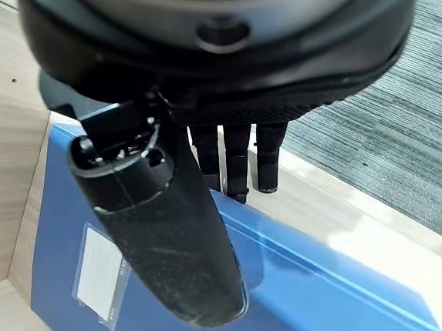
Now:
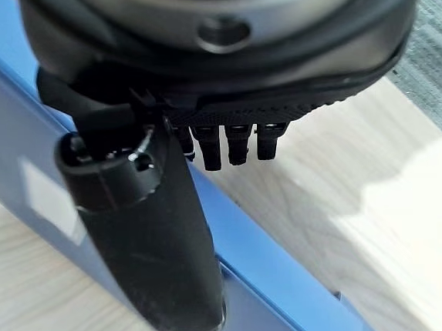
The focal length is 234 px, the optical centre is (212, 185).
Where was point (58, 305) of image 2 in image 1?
out of view
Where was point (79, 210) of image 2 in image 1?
on the gripper
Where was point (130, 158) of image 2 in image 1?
moved
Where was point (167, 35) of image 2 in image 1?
on the gripper
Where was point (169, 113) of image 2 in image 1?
on the gripper
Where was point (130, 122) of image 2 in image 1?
on the gripper
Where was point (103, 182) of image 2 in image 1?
on the gripper
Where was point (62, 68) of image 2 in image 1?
on the gripper
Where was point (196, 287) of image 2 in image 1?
on the gripper
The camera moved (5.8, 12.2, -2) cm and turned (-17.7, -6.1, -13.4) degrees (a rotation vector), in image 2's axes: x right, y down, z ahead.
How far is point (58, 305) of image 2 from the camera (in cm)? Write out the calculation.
In image 1: out of view, so can't triangulate
Depth by eye: about 23.6 cm
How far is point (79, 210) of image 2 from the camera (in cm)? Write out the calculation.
In image 1: it moves with the camera, so can't triangulate
Depth by eye: about 5.8 cm
